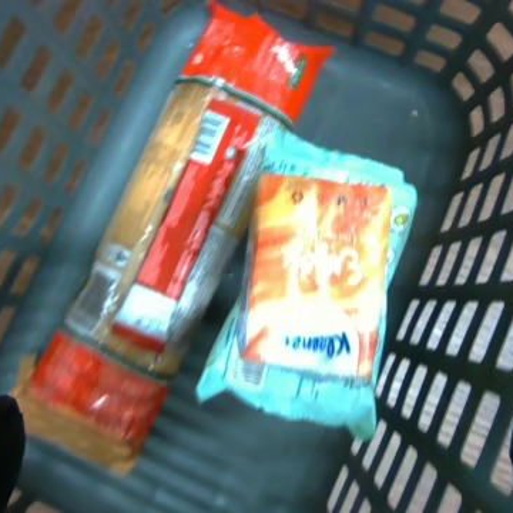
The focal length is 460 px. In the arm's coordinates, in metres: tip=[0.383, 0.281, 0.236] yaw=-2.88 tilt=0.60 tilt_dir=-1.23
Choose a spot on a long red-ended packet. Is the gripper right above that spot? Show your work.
Long red-ended packet: at (164, 244)
Spot straight below the gripper: (268, 376)
Offset right in the image ≈ -0.065 m
Offset up in the image ≈ 0.066 m
Image right, in the arm's axes = (cos(yaw), sin(yaw)) = (cos(-2.88), sin(-2.88)) = (-0.966, -0.259)
Image up, in the arm's axes = (-sin(yaw), cos(yaw)) = (0.259, -0.966)
Move = offset right × image right + offset up × image up = -0.065 × (-0.966, -0.259) + 0.066 × (0.259, -0.966) = (0.080, -0.047) m
Goal = tip + move = (0.383, 0.281) + (0.080, -0.047) = (0.463, 0.234) m
Length of the move = √(0.080² + (-0.047)²) = 0.093 m
Lined up (within 0.02 m)? 0.093 ≥ 0.02, so no
